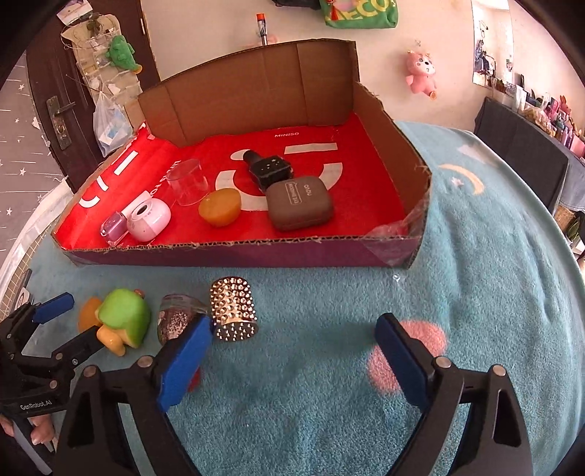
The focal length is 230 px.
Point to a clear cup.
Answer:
(188, 181)

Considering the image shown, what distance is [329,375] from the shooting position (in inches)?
4.08

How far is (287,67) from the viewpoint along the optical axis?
0.23 m

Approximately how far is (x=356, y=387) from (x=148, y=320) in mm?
142

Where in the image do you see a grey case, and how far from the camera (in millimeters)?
[298,203], 157 millimeters

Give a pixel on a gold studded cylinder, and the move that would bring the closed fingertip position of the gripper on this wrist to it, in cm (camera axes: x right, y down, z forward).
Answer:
[234, 315], offset (-3.2, -0.5, -1.8)

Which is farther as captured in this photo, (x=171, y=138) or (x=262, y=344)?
(x=171, y=138)

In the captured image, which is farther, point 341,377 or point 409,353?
point 341,377

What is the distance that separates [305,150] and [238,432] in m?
0.28

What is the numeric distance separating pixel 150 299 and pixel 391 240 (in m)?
0.17

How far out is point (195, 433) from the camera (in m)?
0.09

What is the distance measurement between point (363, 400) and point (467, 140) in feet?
1.38

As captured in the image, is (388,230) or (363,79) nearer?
(388,230)

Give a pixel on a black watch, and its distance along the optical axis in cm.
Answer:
(269,168), 19.2 cm

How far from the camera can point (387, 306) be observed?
123 mm

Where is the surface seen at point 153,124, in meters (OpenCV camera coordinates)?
(-0.250, -0.230, 0.291)

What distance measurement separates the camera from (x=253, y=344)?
0.12 m

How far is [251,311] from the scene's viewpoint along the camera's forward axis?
0.398ft

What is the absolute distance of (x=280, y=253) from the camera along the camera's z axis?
0.12 metres

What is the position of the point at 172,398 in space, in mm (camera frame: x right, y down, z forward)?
(-45, 54, 62)

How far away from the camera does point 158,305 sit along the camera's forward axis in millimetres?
144
